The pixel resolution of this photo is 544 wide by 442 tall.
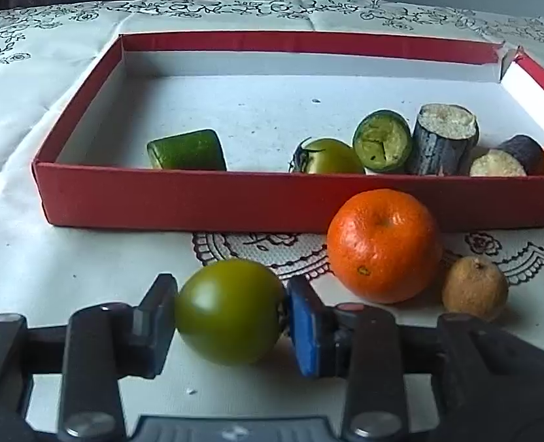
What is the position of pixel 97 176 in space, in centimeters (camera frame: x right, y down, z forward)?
(-7.1, -1.7, 18.9)

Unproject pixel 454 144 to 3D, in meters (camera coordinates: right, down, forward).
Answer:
(0.093, -0.037, 0.233)

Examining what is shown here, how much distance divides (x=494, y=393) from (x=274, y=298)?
3.07 inches

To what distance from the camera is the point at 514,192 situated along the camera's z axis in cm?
20.3

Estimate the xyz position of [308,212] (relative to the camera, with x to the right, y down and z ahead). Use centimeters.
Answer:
(1.5, -0.3, 20.4)

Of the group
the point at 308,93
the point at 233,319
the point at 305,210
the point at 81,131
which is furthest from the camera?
the point at 308,93

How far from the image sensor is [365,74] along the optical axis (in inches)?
13.98

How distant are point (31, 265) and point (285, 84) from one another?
22.1cm

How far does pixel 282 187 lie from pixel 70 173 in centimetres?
8.7

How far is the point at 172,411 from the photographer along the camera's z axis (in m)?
0.143

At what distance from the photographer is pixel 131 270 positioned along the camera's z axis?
193mm

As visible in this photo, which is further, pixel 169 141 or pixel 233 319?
pixel 169 141

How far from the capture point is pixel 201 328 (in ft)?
0.438

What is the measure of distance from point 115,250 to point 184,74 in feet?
0.614

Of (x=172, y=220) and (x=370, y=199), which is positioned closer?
(x=370, y=199)

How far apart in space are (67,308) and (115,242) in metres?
0.042

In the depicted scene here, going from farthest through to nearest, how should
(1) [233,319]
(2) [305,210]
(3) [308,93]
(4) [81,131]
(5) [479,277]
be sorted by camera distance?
(3) [308,93] → (4) [81,131] → (2) [305,210] → (5) [479,277] → (1) [233,319]

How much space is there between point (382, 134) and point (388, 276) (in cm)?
9.9

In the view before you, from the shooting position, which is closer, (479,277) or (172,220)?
(479,277)

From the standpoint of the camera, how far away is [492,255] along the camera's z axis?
209 millimetres

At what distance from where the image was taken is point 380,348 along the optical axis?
0.288 feet

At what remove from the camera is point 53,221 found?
20.5 centimetres

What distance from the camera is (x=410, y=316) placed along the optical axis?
180 millimetres
